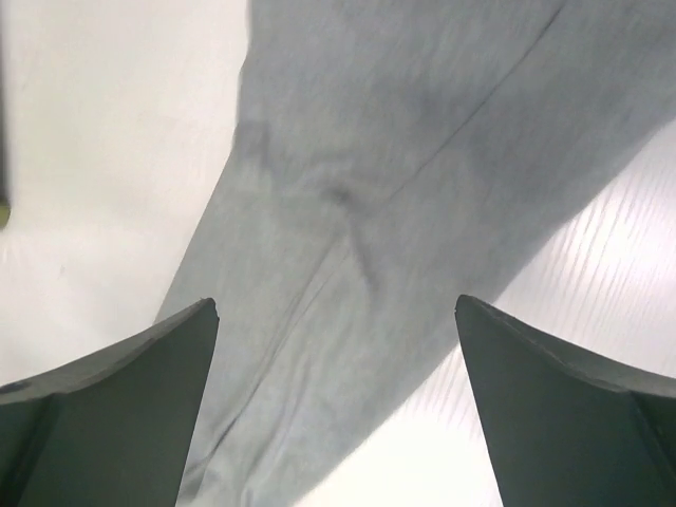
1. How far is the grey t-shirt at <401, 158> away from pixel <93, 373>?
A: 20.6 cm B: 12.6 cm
A
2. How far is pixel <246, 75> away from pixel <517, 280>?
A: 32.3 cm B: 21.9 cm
B
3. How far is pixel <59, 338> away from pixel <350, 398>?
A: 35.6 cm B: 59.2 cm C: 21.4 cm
A
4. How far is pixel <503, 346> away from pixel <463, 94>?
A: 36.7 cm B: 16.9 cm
B
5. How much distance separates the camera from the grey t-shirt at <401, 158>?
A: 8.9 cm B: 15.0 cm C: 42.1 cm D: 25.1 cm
D
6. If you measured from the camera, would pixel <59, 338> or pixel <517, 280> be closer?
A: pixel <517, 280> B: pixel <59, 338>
A
